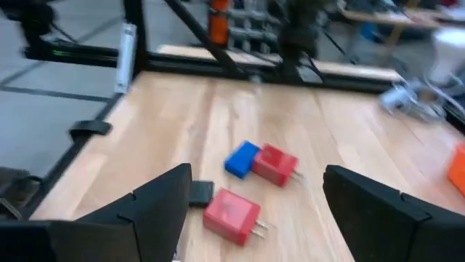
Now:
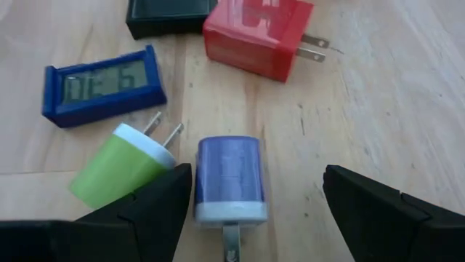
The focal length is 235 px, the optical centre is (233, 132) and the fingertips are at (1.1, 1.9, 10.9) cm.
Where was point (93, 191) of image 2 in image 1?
out of view
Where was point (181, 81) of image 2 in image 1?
[186, 238]
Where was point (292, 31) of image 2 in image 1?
[247, 223]
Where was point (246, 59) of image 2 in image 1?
[223, 232]
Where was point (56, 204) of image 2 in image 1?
out of view
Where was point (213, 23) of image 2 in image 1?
[209, 212]
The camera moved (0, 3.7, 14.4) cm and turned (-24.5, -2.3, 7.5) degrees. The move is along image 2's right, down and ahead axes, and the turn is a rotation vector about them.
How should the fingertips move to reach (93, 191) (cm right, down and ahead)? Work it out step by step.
Match in image 1: out of view, so can't triangulate
Estimated depth ~ 9.0 cm
Right of the camera = (x - centre x) * depth / focal length = (93 - 233) * 9.0 / 235 = -5.4 cm
Down from the camera = (y - centre y) * depth / focal length = (191 - 132) * 9.0 / 235 = 2.3 cm
From the fingertips = (right, down, depth) - fingertips = (-5.4, 2.3, 9.0) - (1.1, 1.9, 10.9) = (-6.5, 0.4, -1.9) cm
Between the fingers? no
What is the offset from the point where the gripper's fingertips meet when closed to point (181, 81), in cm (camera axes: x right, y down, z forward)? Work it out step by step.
Match in image 1: (186, 238)
Lens distortion: small
With the camera's turn undone = (186, 238) rotated by (24.5, 2.3, -7.5) degrees = (206, 135)
Shift in y = 135 - 81 = 54 px
Pixels from centre = 135 - 132 = 3 px
Depth = (focal length * move down - pixels from centre * move ahead) / shift = (235 * 3.7 - 3 * 14.4) / 54 = (869.5 - 43.2) / 54 = 826.3 / 54 = 15.3 cm
Right of the camera = (x - centre x) * depth / focal length = (181 - 233) * 15.3 / 235 = -3.4 cm
Down from the camera = (y - centre y) * depth / focal length = (81 - 132) * 15.3 / 235 = -3.3 cm
From the fingertips = (right, down, depth) - fingertips = (-3.4, -3.3, 15.3) - (1.1, 1.9, 10.9) = (-4.5, -5.2, 4.4) cm
Between the fingers? no
